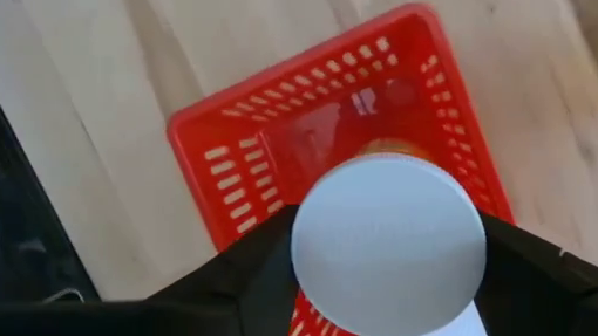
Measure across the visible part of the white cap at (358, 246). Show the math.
Actual span ≈ 4.2 cm
Opposite edges: (291, 246), (484, 246)
Span in pixels = 484 - 291 = 193 px
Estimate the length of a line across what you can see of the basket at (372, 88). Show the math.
Actual span ≈ 11.2 cm
Opposite edges: (200, 209), (471, 108)
Span in pixels = √((471 - 200)² + (209 - 108)²) = 289 px
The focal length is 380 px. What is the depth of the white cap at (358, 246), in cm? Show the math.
Distance = focal length × actual span / span in pixels = 380 × 4.2 / 193 = 8.3 cm
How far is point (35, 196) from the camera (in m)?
0.241
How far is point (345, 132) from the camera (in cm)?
19.6
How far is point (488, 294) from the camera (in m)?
0.086
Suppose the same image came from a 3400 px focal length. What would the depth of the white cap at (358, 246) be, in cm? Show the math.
Distance = focal length × actual span / span in pixels = 3400 × 4.2 / 193 = 74.0 cm
